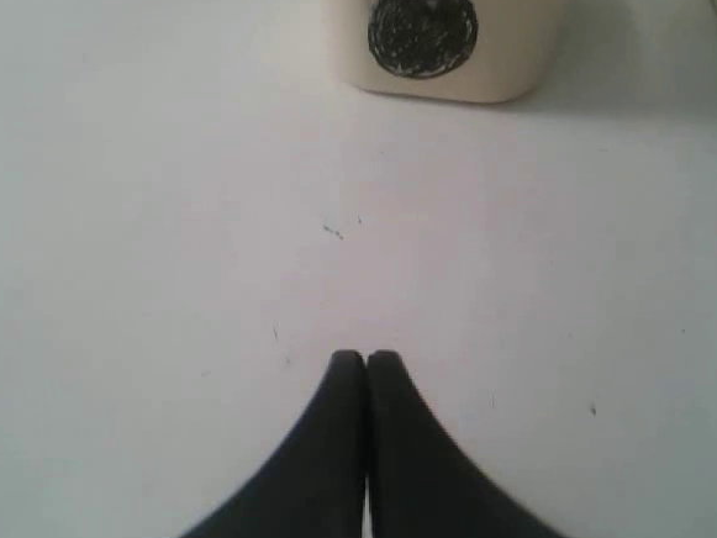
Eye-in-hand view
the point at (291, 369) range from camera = 10.6 inches
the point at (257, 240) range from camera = 12.7 inches
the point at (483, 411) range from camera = 10.1 inches
